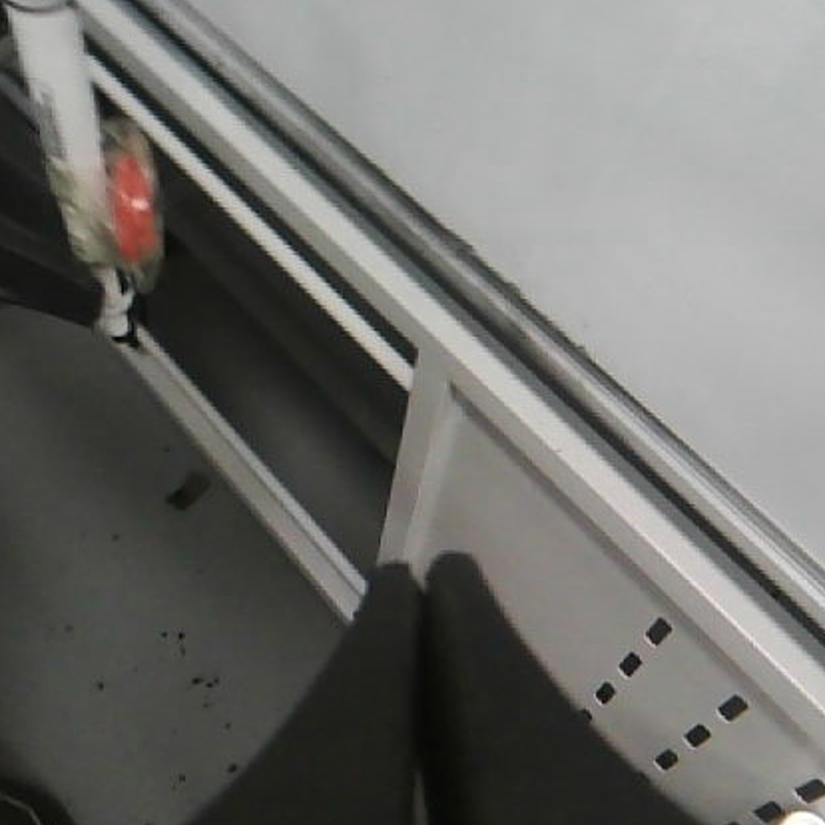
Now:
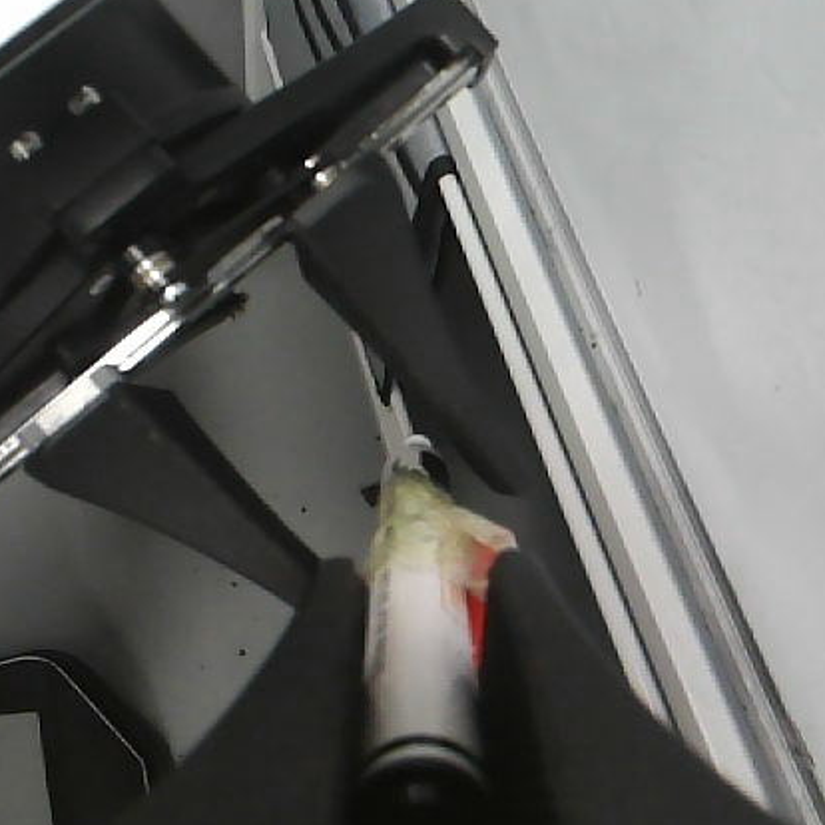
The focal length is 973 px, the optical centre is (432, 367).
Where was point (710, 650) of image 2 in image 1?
[396, 257]
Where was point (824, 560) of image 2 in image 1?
[401, 70]
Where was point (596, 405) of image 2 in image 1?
[254, 131]
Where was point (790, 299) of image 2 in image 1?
out of view
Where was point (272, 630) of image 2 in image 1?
[123, 654]
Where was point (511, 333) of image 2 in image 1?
[183, 143]
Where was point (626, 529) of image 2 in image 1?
[308, 207]
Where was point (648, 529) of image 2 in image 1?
[324, 199]
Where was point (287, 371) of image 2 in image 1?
[56, 418]
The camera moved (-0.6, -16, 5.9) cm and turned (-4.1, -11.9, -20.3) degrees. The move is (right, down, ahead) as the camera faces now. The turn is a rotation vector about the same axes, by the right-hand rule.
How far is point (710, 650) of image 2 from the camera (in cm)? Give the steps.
Same point in image 1: (396, 257)
Lens distortion: small
Corrected for the turn = (396, 257) rotated by (4.1, 11.9, 20.3) degrees = (651, 215)
Shift in y = 215 - 650 = -435 px
Pixels from centre = 215 - 367 = -152 px
Depth = (focal length · move down - pixels from centre · move ahead) / shift = (973 · (-16) - (-152) · 5.9) / (-435) = (-15568 - (-896.8)) / (-435) = -14671.2 / (-435) = 33.7 cm
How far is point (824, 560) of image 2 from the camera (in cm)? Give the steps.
Same point in image 1: (401, 70)
Lens distortion: small
Corrected for the turn = (401, 70) rotated by (4.1, 11.9, 20.3) degrees = (727, 29)
Shift in y = 29 - 560 = -531 px
Pixels from centre = 29 - 367 = -338 px
Depth = (focal length · move down - pixels from centre · move ahead) / shift = (973 · (-16) - (-338) · 5.9) / (-531) = (-15568 - (-1994.2)) / (-531) = -13573.8 / (-531) = 25.6 cm
